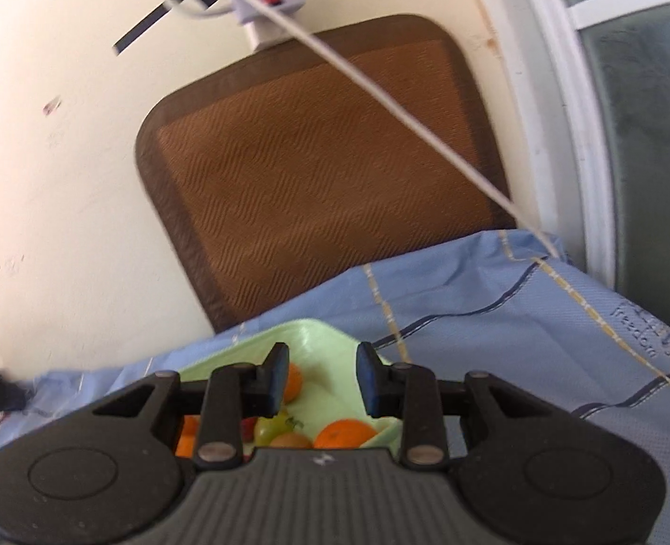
Q1. I'm wondering how far the spot at pixel (522, 263) is from the spot at pixel (570, 319). (in m) Round it.
A1. 0.09 m

Q2. please estimate depth for the spot at pixel (562, 283)
(in m) Round it.
A2. 0.25 m

Q3. Which has more distance from the camera: the spot at pixel (251, 408) or the spot at pixel (473, 197)?
A3. the spot at pixel (473, 197)

